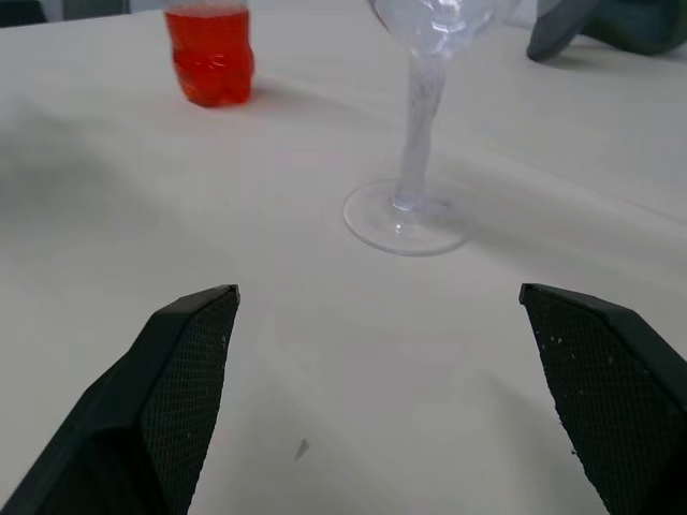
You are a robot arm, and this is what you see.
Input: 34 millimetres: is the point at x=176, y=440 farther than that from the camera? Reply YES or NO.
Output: YES
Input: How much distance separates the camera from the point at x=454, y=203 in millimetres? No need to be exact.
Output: 258 millimetres
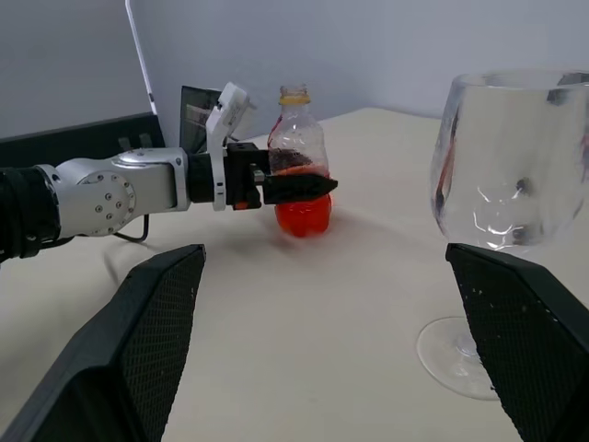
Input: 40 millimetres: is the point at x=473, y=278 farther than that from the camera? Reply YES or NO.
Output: YES
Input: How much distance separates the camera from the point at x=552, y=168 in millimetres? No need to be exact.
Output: 153 millimetres
